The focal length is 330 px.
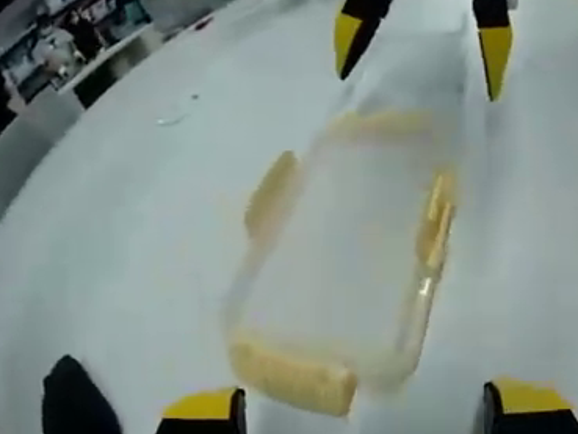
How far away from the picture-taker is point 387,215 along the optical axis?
0.614 ft

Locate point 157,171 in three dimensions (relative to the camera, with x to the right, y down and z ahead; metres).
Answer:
(-0.140, -0.047, 0.329)

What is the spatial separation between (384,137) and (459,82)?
0.348 feet

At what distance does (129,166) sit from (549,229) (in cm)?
41.4

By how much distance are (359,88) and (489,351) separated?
0.26 metres

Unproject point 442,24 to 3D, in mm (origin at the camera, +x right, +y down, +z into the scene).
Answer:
(191, -268, 363)

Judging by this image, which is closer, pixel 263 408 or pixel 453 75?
pixel 263 408

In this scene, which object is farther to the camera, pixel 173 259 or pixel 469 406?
pixel 173 259

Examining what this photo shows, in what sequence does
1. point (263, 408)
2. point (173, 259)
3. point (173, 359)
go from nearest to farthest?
point (263, 408) < point (173, 359) < point (173, 259)

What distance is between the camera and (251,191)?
0.25 meters

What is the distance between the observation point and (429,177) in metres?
0.19

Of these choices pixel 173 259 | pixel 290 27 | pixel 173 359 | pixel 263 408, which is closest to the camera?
pixel 263 408

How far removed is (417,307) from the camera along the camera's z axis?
14.6cm

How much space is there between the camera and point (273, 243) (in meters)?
0.20

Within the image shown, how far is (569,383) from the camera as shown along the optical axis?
91mm

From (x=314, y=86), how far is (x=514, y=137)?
0.20 metres

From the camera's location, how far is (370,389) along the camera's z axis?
0.426ft

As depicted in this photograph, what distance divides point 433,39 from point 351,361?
1.206ft

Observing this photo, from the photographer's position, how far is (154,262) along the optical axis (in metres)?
0.24

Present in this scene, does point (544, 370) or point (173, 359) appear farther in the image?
point (173, 359)

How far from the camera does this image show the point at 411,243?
0.17 meters

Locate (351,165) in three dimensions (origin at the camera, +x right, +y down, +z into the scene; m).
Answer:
(0.043, -0.036, 0.226)

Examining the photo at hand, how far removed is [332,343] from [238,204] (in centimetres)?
12.8
